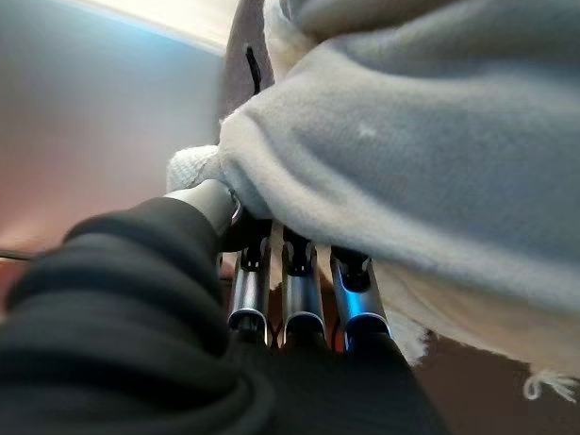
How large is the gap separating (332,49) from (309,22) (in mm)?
12

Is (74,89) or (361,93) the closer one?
(361,93)

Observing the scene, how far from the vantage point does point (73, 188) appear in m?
0.830

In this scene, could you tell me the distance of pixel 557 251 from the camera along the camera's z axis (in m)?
0.078

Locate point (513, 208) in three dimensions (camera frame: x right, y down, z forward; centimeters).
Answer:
(5.4, -0.3, 7.8)

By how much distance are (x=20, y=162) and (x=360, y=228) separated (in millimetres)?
1041

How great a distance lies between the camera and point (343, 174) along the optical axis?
0.283ft

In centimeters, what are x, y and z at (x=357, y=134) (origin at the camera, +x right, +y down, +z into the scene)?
(1.9, -2.3, 8.3)

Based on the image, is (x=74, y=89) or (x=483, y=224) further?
(x=74, y=89)

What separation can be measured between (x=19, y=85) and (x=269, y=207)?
38.36 inches

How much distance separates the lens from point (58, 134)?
0.761m

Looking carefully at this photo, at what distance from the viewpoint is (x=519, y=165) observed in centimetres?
7.5

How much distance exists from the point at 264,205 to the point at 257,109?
32 millimetres

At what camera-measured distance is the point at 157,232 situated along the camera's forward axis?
52mm

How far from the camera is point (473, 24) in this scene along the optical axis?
68 mm

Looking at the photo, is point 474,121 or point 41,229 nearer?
point 474,121

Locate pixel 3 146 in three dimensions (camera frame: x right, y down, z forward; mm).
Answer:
(-779, -192, 740)

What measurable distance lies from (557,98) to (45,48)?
0.987 m

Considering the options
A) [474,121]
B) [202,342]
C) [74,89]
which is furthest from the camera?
[74,89]

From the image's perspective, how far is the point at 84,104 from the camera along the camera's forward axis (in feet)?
2.445

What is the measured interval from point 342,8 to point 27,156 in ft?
3.333

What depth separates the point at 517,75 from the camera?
0.241 ft

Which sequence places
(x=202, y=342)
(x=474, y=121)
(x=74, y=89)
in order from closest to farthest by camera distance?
1. (x=202, y=342)
2. (x=474, y=121)
3. (x=74, y=89)
